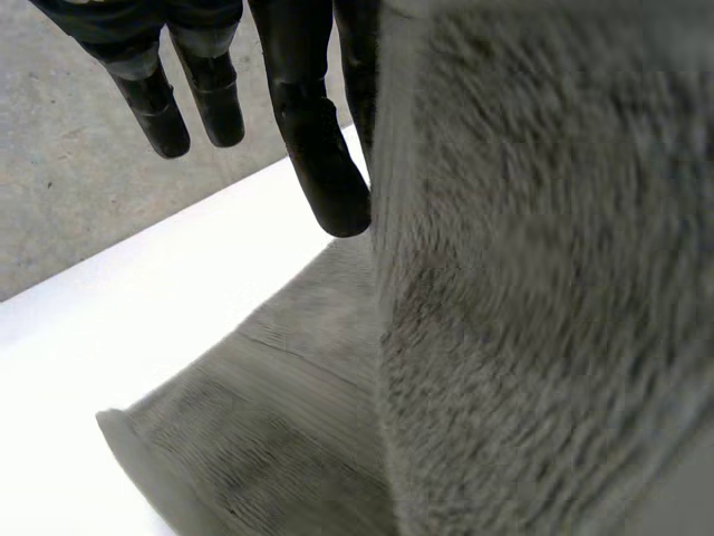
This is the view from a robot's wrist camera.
Question: How far back from the lens is the surface at [32, 120] (inches)?
Answer: Roughly 19.9 inches.

Question: Checking: how far is the surface at [21, 242] from my camera right now (inches)?
Answer: Maybe 20.8 inches.

Question: Could you estimate how far the surface at [41, 201] is from the camera (inches)?
Answer: 20.9 inches or so.

